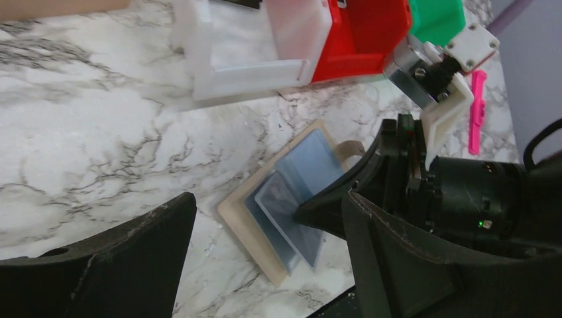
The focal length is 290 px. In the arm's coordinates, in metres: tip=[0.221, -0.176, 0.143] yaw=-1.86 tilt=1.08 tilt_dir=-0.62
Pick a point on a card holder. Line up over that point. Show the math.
Card holder: at (240, 222)
Going straight down, the gripper lands at: (200, 197)
Offset right in the picture ≈ 0.034 m
Offset up in the picture ≈ -0.023 m
Picture right, in the arm's axes = (cos(yaw), sin(yaw)) = (cos(-1.86), sin(-1.86)) = (-0.285, -0.958)
Picture up, in the arm's axes = (-sin(yaw), cos(yaw)) = (0.958, -0.285)
Move = offset right × picture right + offset up × picture up = 0.034 × (-0.285, -0.958) + (-0.023) × (0.958, -0.285) = (-0.032, -0.026) m
Target = tip + move = (0.221, -0.176) + (-0.032, -0.026) = (0.189, -0.202) m
Length of the move = √((-0.032)² + (-0.026)²) = 0.041 m
Lined up before moving (within 0.02 m)? 0.041 ≥ 0.02, so no
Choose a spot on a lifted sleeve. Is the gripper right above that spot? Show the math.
Lifted sleeve: at (292, 212)
Going straight down, the gripper lands at: (200, 197)
Offset right in the picture ≈ 0.080 m
Offset up in the picture ≈ -0.015 m
Picture right, in the arm's axes = (cos(yaw), sin(yaw)) = (cos(-1.86), sin(-1.86)) = (-0.285, -0.958)
Picture up, in the arm's axes = (-sin(yaw), cos(yaw)) = (0.958, -0.285)
Move = offset right × picture right + offset up × picture up = 0.080 × (-0.285, -0.958) + (-0.015) × (0.958, -0.285) = (-0.037, -0.072) m
Target = tip + move = (0.221, -0.176) + (-0.037, -0.072) = (0.184, -0.248) m
Length of the move = √((-0.037)² + (-0.072)²) = 0.081 m
Lined up (within 0.02 m)? 0.081 ≥ 0.02, so no
